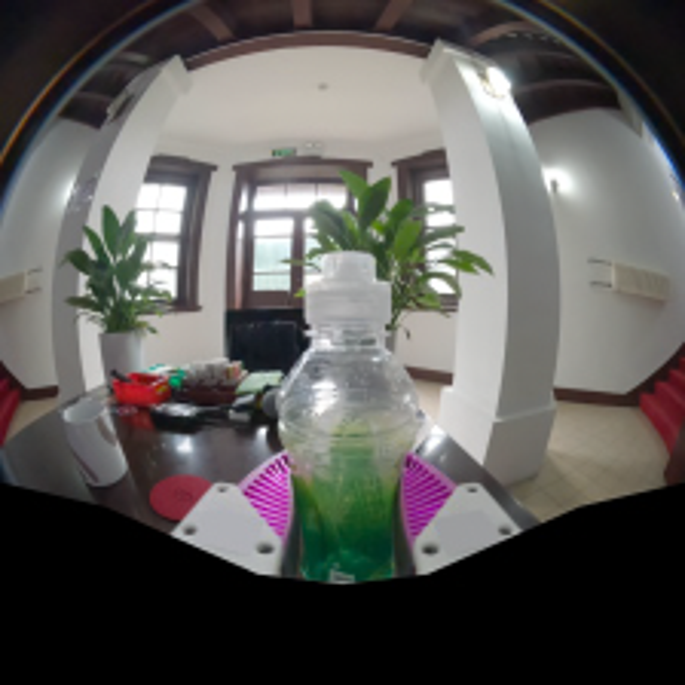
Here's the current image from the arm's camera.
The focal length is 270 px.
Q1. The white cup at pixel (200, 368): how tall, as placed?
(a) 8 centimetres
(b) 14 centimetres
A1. (a)

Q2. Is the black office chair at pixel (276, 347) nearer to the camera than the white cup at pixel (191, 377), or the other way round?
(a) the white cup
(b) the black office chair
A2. (a)

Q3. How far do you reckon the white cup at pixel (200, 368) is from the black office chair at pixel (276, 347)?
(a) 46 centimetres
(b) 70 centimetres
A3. (a)

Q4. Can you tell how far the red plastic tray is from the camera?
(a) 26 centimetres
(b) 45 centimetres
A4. (b)

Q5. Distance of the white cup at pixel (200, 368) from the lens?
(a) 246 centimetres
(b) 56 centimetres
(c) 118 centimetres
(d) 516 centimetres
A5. (b)

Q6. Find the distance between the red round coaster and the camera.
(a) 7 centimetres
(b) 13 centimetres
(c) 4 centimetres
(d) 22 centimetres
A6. (d)

